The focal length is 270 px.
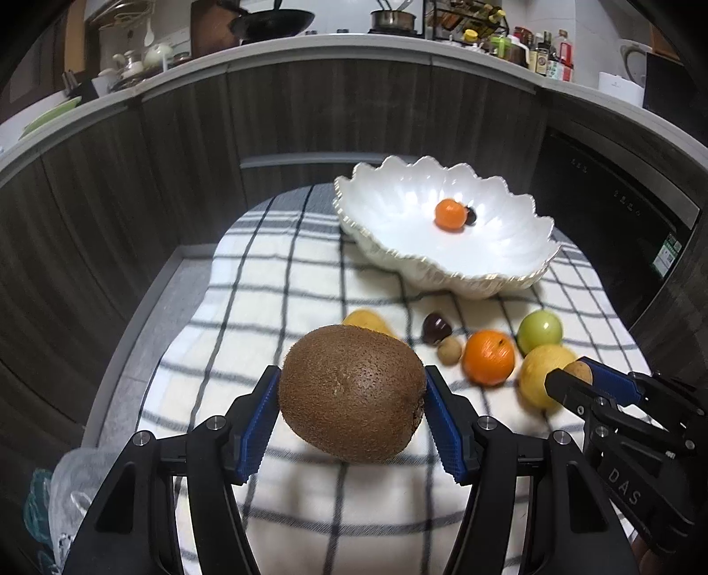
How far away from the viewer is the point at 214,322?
247 mm

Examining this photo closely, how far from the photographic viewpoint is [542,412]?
0.600 feet

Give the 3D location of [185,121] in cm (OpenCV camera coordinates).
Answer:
(-54.0, -58.4, 61.7)

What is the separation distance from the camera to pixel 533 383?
6.73 inches

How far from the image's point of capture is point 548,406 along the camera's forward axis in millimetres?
165

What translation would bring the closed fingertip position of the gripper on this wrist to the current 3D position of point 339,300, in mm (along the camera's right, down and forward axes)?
(-11, -36, 140)

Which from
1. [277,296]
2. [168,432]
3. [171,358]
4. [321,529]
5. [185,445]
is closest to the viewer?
[185,445]

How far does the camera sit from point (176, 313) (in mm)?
868

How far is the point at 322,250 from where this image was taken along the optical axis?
1.070ft

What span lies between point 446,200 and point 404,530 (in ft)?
1.207

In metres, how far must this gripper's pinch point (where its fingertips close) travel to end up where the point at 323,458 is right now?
0.085

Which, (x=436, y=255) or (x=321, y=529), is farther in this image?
(x=436, y=255)

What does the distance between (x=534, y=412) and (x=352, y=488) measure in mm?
165

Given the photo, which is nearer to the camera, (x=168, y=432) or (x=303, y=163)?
(x=168, y=432)

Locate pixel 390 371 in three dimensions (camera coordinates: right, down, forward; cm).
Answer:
(1.4, 2.5, 9.3)

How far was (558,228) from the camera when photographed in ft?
2.018

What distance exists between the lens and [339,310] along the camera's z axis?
0.857ft

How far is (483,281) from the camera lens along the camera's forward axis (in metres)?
0.208

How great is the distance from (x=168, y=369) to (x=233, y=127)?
0.785 m

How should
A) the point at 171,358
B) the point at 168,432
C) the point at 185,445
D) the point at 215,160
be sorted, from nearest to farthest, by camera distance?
the point at 185,445, the point at 168,432, the point at 171,358, the point at 215,160

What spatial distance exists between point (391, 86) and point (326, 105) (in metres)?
0.197

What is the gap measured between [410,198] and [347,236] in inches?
5.03

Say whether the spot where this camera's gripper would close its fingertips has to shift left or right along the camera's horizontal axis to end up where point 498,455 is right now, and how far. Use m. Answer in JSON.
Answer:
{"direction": "right", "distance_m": 0.039}

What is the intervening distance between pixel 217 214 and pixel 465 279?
96.3cm

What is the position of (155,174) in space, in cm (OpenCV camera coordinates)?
(-73.2, -47.5, 74.0)

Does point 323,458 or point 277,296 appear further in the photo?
point 277,296

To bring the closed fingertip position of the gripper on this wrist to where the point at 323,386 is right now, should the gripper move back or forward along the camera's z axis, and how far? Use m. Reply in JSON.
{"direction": "back", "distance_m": 0.040}
